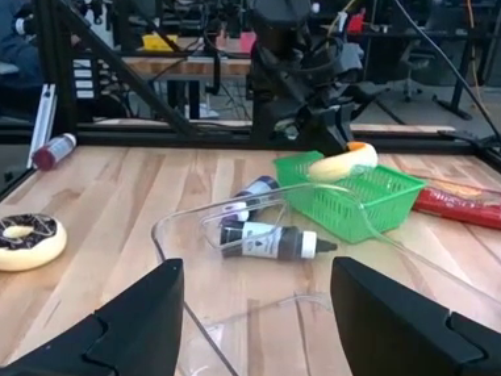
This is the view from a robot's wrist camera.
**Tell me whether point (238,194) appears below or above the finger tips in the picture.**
Above

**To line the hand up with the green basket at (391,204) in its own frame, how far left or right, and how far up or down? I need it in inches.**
Right 6.6 in, down 4.1 in

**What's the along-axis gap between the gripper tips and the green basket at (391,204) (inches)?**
About 13.5 in

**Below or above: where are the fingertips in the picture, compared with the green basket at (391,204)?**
Below

